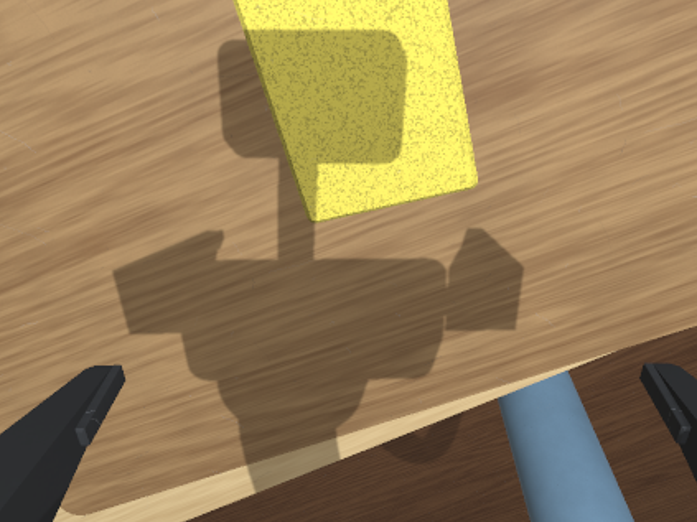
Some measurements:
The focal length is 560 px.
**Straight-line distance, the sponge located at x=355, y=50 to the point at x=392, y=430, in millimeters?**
224 mm.

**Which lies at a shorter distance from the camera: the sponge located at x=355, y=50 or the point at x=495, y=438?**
The sponge located at x=355, y=50.

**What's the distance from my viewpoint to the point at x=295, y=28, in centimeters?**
18.5 cm.

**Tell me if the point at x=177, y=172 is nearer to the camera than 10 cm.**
No.

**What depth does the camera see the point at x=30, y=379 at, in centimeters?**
31.7 cm.

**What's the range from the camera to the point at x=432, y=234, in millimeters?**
261 mm.

